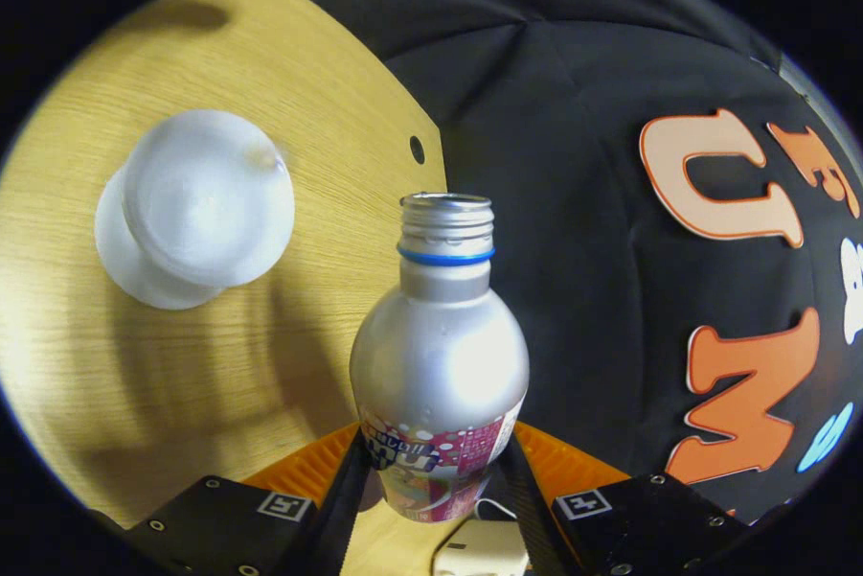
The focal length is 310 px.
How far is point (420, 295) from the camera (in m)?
0.086
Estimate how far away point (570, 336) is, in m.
0.375
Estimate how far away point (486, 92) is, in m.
0.431
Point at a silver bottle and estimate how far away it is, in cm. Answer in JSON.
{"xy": [439, 350], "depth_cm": 8.2}
